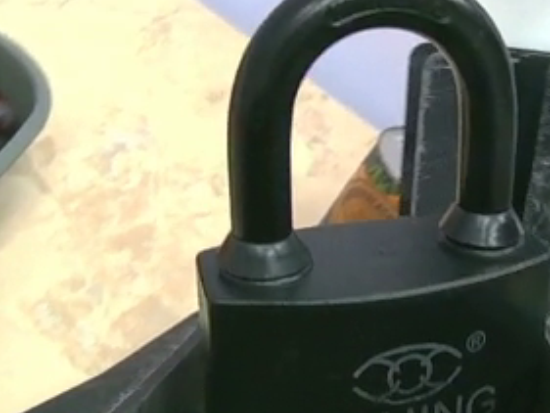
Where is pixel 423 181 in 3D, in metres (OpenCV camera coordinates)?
(0.035, -0.006, 0.176)

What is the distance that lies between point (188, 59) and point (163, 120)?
0.094 metres

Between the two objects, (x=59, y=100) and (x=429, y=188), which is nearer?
(x=429, y=188)

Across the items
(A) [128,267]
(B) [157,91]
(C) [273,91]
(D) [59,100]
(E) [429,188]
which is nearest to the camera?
(C) [273,91]

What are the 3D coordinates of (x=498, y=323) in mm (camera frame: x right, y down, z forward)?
(33, 18, 110)

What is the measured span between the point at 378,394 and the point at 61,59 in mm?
555

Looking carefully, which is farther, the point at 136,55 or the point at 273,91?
the point at 136,55

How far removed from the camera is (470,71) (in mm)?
104

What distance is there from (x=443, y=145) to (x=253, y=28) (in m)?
0.655

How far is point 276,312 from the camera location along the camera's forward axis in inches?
4.05

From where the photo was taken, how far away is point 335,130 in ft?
2.336

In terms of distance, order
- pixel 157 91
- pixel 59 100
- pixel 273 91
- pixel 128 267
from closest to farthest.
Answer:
1. pixel 273 91
2. pixel 128 267
3. pixel 59 100
4. pixel 157 91

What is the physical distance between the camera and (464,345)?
10.9 centimetres

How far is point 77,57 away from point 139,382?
55.0cm

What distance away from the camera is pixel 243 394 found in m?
0.106

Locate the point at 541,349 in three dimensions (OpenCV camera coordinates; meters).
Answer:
(0.042, 0.023, 0.116)

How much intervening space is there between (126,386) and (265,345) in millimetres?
21

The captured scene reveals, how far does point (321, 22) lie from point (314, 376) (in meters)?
0.048

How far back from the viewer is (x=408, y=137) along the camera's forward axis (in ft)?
0.612

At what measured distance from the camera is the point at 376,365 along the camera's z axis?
107mm

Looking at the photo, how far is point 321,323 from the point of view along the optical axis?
0.104 metres

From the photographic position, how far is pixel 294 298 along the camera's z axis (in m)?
0.103
